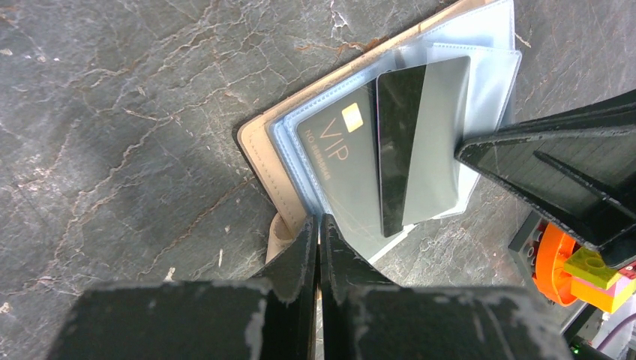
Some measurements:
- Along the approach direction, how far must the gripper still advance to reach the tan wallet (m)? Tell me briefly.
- 0.015 m or so.
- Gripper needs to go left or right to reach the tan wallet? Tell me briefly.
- Left, that's it.
